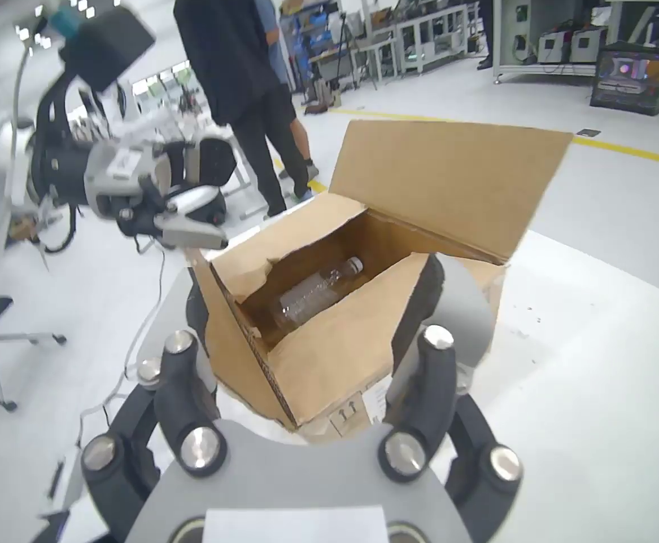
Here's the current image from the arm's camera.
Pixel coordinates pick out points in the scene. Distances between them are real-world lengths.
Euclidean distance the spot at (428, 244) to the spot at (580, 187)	171.9 cm.
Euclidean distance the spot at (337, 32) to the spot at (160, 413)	517.9 cm.
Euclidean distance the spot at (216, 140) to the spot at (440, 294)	26.4 cm.
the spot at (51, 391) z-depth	135.3 cm.
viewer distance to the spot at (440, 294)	8.7 cm.
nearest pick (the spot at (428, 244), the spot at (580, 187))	The spot at (428, 244).
